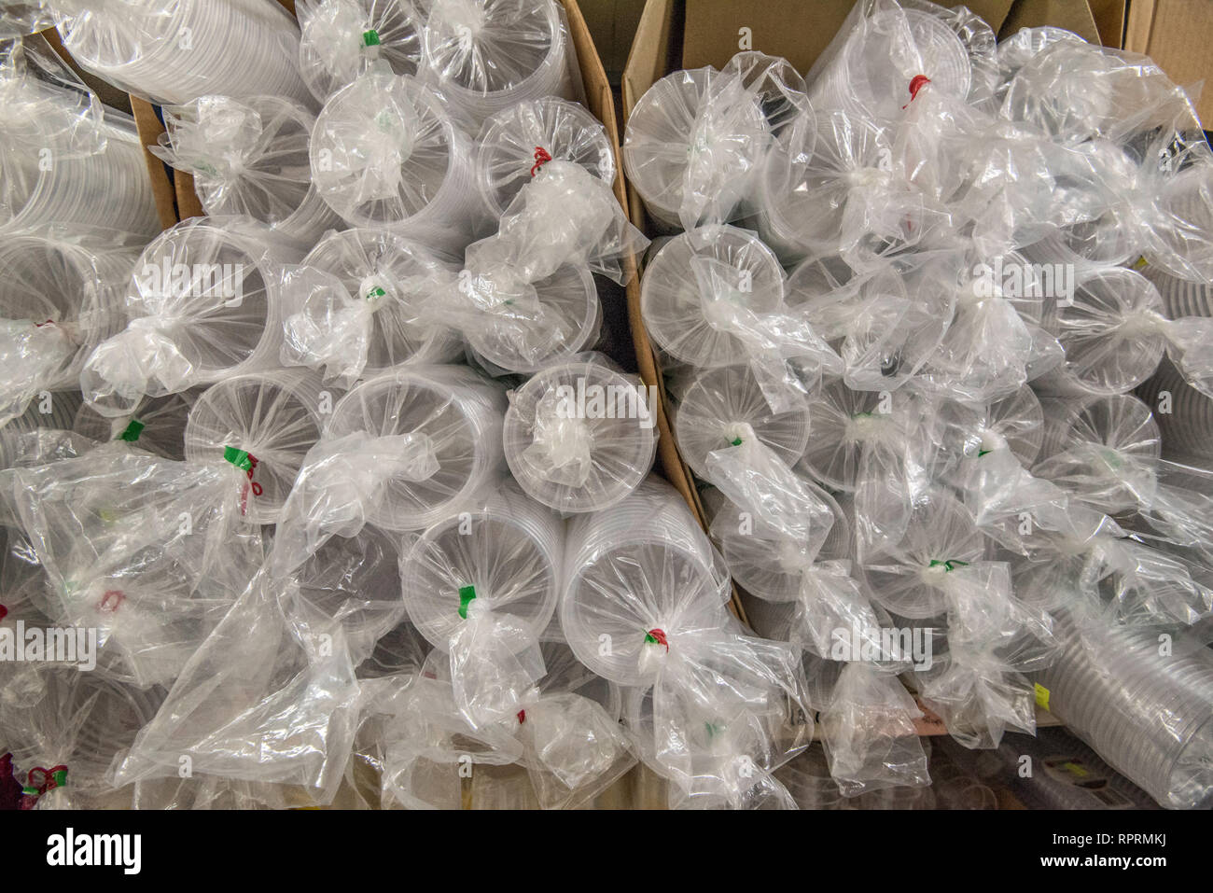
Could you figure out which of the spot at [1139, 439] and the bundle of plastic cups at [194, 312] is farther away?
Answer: The spot at [1139, 439].
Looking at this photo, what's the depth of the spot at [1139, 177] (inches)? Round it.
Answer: 19 in.
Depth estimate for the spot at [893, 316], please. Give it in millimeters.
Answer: 454 mm.
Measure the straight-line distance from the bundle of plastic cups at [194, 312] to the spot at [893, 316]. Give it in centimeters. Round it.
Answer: 41 cm.
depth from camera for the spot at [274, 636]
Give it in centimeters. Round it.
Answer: 49 cm.
